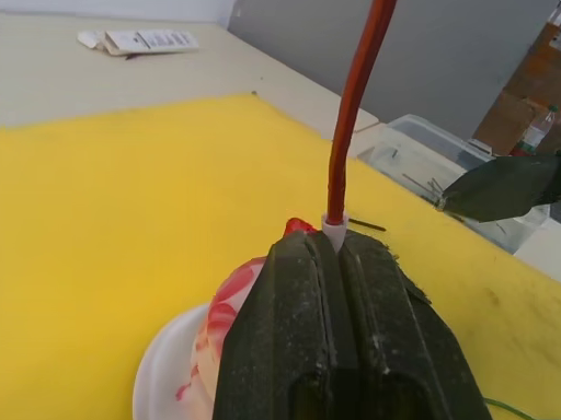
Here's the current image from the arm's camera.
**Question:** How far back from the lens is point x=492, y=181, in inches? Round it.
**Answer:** 6 inches.

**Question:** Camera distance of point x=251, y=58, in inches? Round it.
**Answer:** 29 inches.

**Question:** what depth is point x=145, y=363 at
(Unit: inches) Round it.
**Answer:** 8 inches.

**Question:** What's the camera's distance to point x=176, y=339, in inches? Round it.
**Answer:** 8 inches.

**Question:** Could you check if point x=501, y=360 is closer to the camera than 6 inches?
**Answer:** No.

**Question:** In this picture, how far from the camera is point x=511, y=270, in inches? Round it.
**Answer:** 16 inches.

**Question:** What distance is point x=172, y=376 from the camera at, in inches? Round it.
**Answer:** 8 inches.

